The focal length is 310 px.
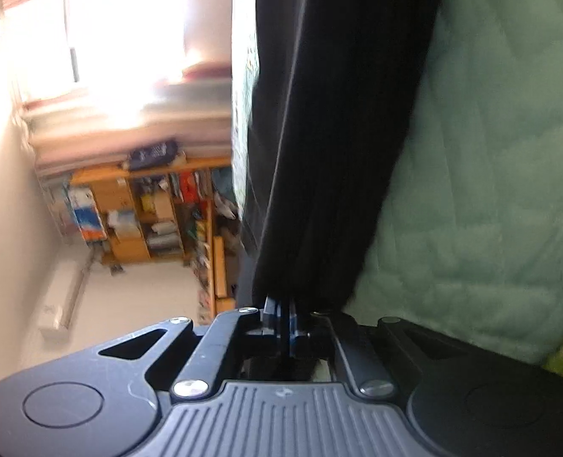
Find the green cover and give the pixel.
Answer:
(518,157)

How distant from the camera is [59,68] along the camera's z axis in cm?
204.7

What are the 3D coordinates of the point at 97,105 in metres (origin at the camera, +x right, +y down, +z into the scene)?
(-1.570, -1.031, 2.218)

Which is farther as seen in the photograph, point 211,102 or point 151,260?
point 151,260

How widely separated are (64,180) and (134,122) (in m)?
0.997

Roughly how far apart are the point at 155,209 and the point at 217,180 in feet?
2.079

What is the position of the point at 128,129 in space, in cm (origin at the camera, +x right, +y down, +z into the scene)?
(-129.0, -82.6, 235.8)

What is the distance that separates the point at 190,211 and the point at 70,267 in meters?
1.409

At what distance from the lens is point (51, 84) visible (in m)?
2.100

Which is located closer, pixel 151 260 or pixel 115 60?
pixel 115 60

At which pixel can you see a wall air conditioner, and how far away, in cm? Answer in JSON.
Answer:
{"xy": [61, 301], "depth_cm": 228.8}

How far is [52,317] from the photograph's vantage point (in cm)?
212.9

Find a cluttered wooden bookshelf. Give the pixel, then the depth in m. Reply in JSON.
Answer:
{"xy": [150, 208], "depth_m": 2.673}

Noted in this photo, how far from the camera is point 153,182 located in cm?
254.0

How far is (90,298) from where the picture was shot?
2539 millimetres

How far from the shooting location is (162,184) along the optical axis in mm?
2521

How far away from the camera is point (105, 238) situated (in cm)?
270.1

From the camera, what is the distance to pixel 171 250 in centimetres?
292.0

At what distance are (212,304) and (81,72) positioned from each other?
2293 mm
